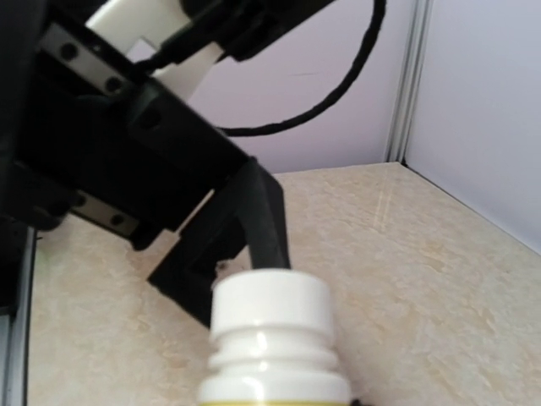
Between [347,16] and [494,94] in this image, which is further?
[347,16]

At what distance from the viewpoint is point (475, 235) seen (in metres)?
0.654

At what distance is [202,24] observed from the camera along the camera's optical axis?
13.4cm

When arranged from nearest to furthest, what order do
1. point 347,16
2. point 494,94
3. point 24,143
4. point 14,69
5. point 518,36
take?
1. point 14,69
2. point 24,143
3. point 518,36
4. point 494,94
5. point 347,16

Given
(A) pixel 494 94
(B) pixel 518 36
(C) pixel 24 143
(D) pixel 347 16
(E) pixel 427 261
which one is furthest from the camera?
(D) pixel 347 16

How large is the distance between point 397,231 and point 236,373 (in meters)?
0.603

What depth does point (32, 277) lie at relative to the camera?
19.10 inches

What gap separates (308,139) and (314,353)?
0.804 meters

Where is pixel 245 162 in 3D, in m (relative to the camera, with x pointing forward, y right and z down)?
(0.173, -0.008, -0.016)

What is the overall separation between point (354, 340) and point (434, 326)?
0.101 meters

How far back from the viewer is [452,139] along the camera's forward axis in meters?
0.811

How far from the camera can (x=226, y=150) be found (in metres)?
0.165

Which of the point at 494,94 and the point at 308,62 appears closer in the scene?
the point at 494,94

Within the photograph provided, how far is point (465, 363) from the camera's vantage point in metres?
0.412

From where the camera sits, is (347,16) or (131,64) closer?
(131,64)

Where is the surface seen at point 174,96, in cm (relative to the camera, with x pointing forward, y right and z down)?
(14.4, -3.1, -3.7)

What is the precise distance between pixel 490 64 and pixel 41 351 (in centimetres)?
79.8

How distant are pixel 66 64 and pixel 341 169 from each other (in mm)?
753

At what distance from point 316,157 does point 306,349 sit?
829mm

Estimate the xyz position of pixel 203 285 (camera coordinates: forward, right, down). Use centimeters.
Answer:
(16.7, -2.5, 3.2)

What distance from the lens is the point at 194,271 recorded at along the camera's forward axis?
0.171m

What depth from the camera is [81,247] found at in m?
0.546

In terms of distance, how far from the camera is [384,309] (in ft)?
1.583
